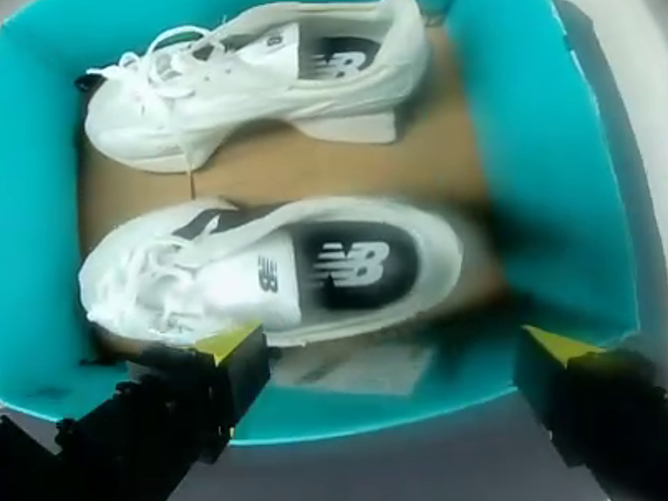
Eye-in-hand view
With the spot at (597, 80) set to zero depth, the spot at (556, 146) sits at -116 millimeters.
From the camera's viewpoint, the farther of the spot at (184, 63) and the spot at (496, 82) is the spot at (496, 82).
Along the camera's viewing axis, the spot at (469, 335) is 225 millimeters out.
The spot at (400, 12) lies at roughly 161 millimeters from the camera.
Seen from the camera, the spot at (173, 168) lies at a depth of 273 millimeters.
